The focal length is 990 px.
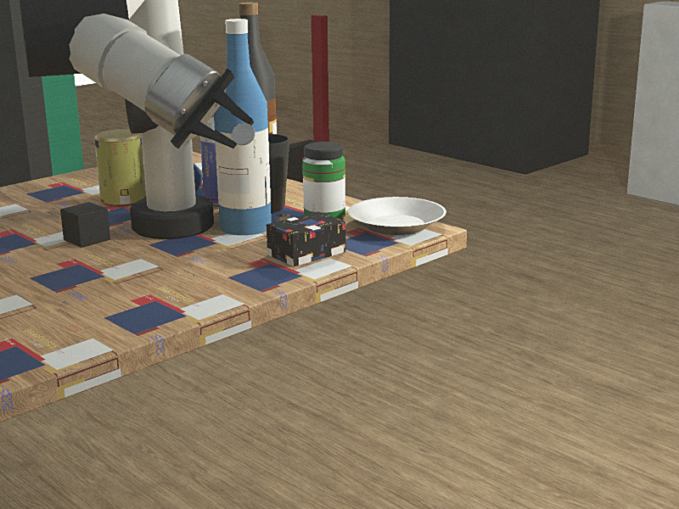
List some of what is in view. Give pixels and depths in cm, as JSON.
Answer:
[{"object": "coin", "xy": [243, 134], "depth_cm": 93.5}, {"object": "plate", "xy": [396, 215], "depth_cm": 150.8}, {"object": "can", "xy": [120, 167], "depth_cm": 155.3}, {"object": "block", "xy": [85, 224], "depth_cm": 138.9}]

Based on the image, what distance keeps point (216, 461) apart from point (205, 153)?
0.786 meters

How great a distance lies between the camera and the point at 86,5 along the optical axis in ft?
3.184

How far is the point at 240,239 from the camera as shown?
142.1cm

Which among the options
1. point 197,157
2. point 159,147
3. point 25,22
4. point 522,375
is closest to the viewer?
point 25,22

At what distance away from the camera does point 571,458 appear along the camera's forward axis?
6.760 ft

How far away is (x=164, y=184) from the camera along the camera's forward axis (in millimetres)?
1421

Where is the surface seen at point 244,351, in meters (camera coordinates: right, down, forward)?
(-0.246, 0.250, 2.560)

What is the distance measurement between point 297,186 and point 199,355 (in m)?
0.986

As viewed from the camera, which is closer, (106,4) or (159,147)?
(106,4)

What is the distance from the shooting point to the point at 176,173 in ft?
4.656

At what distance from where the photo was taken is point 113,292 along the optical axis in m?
1.238

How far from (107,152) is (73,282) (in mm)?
340

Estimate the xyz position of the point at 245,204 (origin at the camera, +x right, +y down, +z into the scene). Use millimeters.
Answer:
(-134, -71, 1423)

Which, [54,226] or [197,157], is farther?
[197,157]

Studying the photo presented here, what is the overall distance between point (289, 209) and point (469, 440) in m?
0.825

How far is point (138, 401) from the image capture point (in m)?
2.313

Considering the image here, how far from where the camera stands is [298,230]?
131.6cm
